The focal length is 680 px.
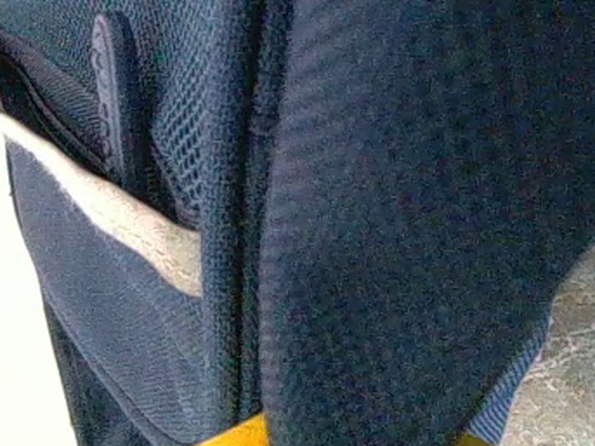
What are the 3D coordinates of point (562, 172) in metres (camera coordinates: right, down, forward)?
(0.021, -0.004, 0.052)

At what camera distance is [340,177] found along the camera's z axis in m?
0.06

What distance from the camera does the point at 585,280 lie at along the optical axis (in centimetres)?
14.2

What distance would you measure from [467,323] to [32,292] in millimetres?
702

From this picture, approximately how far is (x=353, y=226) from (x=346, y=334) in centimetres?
1.1

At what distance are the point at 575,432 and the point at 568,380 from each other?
0.64 inches

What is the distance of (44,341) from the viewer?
2.287 ft

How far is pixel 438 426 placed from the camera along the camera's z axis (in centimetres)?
6.6

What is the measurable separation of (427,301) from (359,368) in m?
0.01

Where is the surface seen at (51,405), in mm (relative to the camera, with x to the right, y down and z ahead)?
(-241, 178, 694)

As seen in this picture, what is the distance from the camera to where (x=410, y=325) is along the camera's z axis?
0.204ft

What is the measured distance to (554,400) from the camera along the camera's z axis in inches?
6.71

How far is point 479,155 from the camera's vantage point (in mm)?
53

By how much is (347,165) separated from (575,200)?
0.02m

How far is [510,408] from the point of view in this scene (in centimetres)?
18.9

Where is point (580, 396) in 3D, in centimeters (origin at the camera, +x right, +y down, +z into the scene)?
(6.8, 4.2, 16.1)

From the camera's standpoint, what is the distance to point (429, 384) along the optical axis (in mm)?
64
